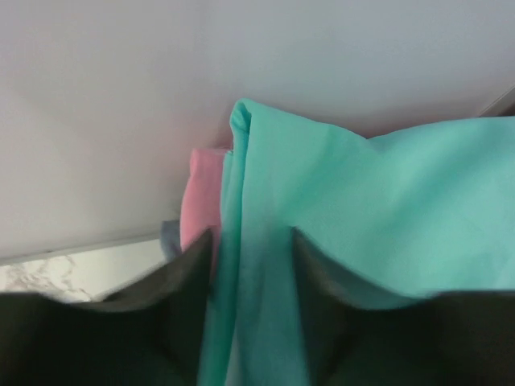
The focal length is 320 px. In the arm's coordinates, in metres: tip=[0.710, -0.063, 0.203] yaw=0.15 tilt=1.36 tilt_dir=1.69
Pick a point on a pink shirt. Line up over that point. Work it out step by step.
Pink shirt: at (202, 194)
Where the gripper would land: (252, 237)
Offset right in the image ~ -0.025 m
Offset up in the image ~ 0.025 m
Image right, in the arm's axes = (cos(yaw), sin(yaw)) = (cos(0.15), sin(0.15)) = (0.989, 0.149)
Image up, in the arm's axes = (-sin(yaw), cos(yaw)) = (-0.149, 0.989)
Move = offset right * image right + offset up * image up = -0.025 * (0.989, 0.149) + 0.025 * (-0.149, 0.989) = (-0.028, 0.021) m
New position = tip + move = (0.710, -0.063) + (-0.028, 0.021) = (0.682, -0.042) m
Length of the move = sqrt((-0.028)**2 + 0.021**2) = 0.035 m
Lined up before moving (within 0.02 m)? 0.035 >= 0.02, so no
